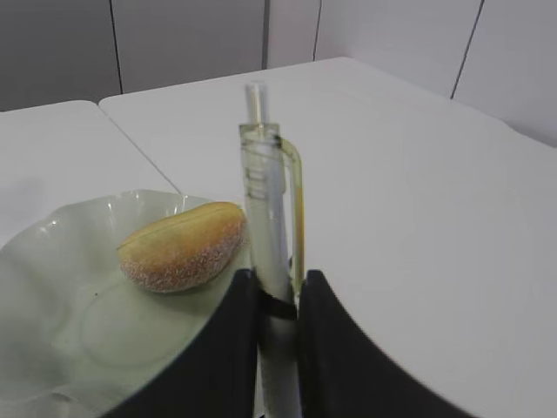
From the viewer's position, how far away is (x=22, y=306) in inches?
13.25

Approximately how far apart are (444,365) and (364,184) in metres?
0.276

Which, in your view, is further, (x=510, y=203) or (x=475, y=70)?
(x=475, y=70)

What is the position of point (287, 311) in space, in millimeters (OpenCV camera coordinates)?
(2, 32, 113)

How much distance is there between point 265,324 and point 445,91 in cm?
87.1

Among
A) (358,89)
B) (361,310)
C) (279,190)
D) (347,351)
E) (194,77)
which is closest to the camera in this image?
(347,351)

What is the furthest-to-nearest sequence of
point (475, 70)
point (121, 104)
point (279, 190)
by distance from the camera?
point (475, 70), point (121, 104), point (279, 190)

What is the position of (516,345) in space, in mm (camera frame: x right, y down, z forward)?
(205, 133, 373)

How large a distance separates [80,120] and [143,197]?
326 mm

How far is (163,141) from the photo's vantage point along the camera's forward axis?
637 mm

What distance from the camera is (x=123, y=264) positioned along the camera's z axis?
1.215 ft

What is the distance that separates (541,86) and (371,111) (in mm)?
282

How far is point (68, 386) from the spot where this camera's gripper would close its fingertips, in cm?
26.1

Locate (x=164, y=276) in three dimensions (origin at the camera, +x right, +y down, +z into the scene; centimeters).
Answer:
(-9.4, 6.9, 35.0)

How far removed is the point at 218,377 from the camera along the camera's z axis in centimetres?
7.0

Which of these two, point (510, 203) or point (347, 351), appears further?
point (510, 203)

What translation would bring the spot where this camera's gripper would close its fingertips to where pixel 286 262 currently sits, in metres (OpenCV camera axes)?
(0.003, -0.007, -0.008)

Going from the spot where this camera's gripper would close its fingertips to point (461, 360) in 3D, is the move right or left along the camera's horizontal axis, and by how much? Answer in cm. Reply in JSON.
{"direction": "right", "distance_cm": 15.2}

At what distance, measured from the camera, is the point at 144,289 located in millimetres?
389

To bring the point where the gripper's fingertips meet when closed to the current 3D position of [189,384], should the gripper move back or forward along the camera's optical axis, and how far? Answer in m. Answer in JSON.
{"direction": "back", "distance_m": 0.054}

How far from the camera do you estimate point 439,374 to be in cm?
34.4

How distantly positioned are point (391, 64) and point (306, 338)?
0.957 meters

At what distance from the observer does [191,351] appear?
0.078 meters

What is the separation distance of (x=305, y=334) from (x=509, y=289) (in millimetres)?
409

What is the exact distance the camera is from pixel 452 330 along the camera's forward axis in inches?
15.03

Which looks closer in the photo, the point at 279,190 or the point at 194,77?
the point at 279,190

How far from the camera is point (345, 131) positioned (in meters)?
0.713
